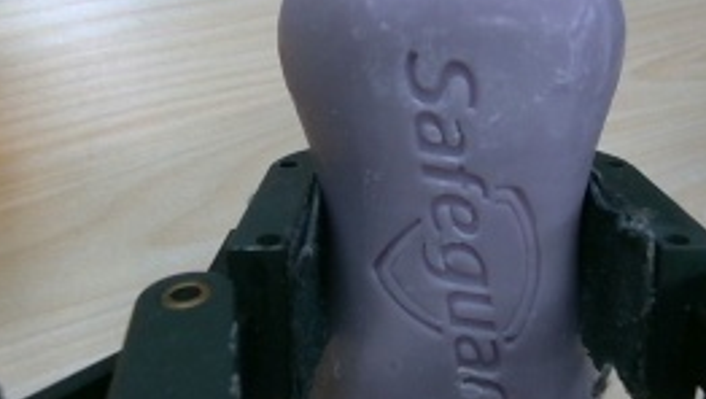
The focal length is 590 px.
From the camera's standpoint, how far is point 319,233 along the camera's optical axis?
0.284ft

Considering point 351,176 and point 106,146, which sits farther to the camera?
point 106,146

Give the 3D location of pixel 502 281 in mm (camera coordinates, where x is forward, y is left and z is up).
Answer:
(79, -20, -11)

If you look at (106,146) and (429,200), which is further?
(106,146)

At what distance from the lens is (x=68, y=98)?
0.230 metres

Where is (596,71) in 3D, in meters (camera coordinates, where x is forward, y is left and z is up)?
(0.072, -0.031, 0.016)

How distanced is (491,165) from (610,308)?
26 mm

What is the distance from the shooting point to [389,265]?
0.081 metres

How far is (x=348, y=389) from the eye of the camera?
8.7 cm

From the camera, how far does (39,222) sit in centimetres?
20.1

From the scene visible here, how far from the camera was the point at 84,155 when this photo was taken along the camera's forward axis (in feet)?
0.714

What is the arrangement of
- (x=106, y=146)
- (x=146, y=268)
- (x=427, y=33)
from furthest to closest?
(x=106, y=146), (x=146, y=268), (x=427, y=33)

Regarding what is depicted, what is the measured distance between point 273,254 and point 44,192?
0.166 m

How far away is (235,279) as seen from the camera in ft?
0.241

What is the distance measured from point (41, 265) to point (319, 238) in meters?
0.142

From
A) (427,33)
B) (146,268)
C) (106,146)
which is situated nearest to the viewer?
(427,33)

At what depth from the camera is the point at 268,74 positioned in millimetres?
254

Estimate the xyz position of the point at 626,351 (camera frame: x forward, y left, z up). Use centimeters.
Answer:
(7.5, -3.6, -2.0)

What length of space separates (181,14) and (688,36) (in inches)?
11.81

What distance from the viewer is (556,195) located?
7.7 centimetres

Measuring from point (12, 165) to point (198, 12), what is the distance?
105 millimetres
